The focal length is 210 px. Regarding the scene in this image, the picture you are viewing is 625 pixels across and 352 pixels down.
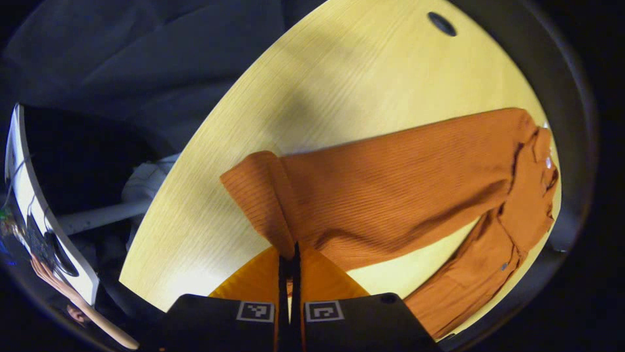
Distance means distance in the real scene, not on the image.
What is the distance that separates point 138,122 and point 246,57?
0.441 m

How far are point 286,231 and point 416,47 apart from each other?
260mm

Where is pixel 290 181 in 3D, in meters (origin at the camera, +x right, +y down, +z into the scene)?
(-0.017, 0.005, 0.165)

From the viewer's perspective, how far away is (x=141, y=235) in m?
0.148

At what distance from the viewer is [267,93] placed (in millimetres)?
162

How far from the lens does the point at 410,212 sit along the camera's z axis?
18.2 centimetres

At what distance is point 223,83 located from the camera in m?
0.527

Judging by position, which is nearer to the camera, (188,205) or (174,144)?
(188,205)

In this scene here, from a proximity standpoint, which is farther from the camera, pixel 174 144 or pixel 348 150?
pixel 174 144

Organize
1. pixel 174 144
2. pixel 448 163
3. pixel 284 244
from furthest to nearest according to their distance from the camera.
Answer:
pixel 174 144 > pixel 448 163 > pixel 284 244

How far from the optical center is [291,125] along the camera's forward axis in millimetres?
166

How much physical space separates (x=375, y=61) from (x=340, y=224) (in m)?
0.179

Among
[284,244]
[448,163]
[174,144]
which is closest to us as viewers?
[284,244]

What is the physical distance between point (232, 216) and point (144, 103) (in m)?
0.574

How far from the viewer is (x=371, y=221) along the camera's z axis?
175 mm

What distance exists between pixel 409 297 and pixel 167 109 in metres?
0.777

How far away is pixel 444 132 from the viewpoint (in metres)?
0.185

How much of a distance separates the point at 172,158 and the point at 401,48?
0.856m

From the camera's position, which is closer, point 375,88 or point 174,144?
point 375,88

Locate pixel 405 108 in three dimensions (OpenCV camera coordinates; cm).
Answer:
(9.2, -7.2, 18.0)

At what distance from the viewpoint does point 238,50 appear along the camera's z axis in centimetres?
42.7

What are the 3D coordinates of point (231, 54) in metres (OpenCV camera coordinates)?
(-0.208, -0.361, 0.432)

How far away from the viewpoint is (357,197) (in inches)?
6.80
